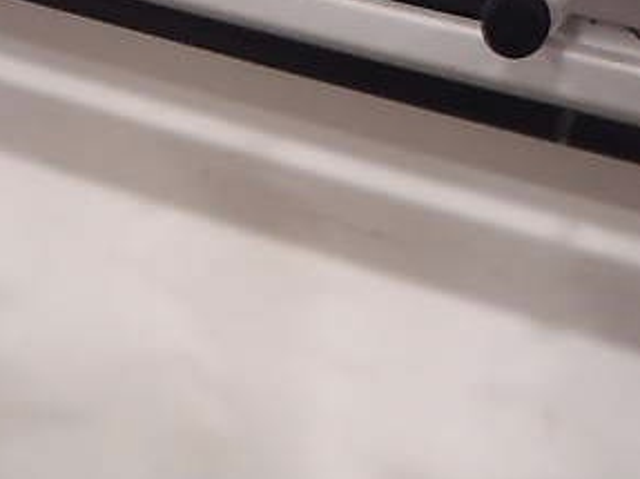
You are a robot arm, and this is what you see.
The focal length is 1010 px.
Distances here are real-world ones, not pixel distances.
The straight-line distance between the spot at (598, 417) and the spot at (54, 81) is 18 inches.
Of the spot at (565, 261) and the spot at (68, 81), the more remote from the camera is the spot at (68, 81).
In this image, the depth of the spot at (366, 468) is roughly 29 inches.
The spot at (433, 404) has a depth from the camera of 28 inches.
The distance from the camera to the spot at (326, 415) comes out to 29 inches.
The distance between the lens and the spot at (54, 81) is 30 inches.
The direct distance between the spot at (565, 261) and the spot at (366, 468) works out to 9 inches.
